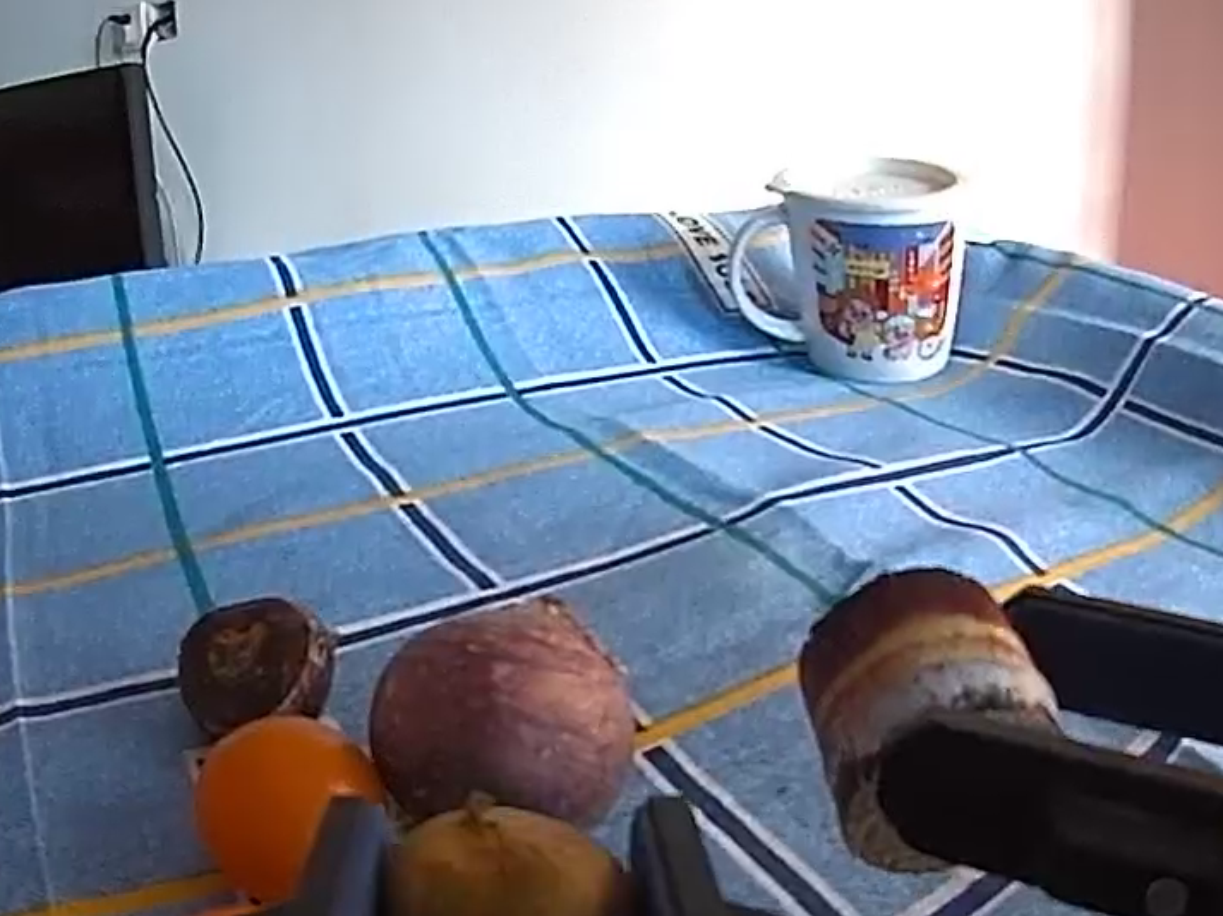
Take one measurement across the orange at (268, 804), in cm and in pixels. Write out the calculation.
True span: about 3.4 cm
Edges: (214, 859), (340, 733)
Apparent span = sqrt((340 - 214)^2 + (859 - 733)^2) = 178 px
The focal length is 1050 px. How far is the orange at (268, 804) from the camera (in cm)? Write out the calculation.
Distance from the camera = focal length * true span / apparent span = 1050 * 3.4 / 178 = 20.1 cm
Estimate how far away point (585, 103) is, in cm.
129.2
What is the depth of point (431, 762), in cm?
18.5
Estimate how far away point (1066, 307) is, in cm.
46.2
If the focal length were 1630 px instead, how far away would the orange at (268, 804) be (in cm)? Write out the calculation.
Distance from the camera = focal length * true span / apparent span = 1630 * 3.4 / 178 = 31.1 cm
